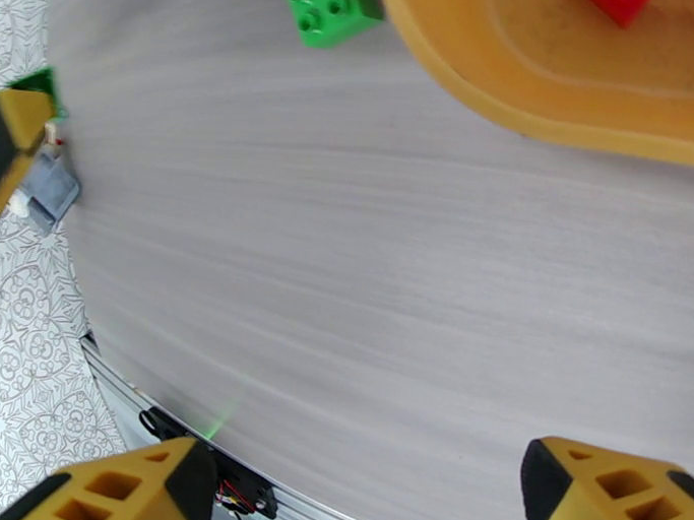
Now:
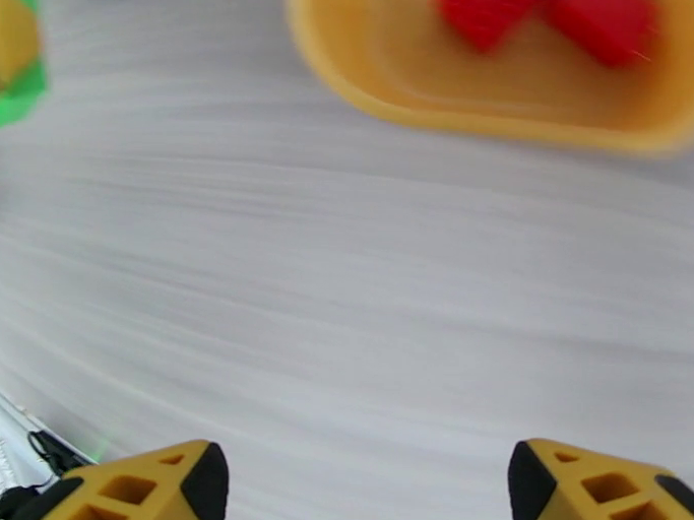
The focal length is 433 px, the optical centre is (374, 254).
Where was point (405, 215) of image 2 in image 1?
[541, 217]
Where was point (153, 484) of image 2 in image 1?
on the gripper
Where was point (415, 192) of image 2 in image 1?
[552, 190]
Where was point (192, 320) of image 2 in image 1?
[307, 316]
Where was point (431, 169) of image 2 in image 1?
[570, 164]
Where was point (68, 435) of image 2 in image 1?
[181, 413]
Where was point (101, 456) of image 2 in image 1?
[214, 434]
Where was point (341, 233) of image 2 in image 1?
[469, 233]
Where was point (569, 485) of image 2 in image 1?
on the gripper
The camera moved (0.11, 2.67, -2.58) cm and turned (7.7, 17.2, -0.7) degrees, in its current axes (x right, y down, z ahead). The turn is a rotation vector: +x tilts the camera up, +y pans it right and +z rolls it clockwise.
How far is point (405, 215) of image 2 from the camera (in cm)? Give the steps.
In image 1: (541, 217)
Lens distortion: too large to triangulate
Depth ≈ 20.2 cm
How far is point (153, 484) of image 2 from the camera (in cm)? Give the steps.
In image 1: it moves with the camera, so can't triangulate
Depth ≈ 6.6 cm
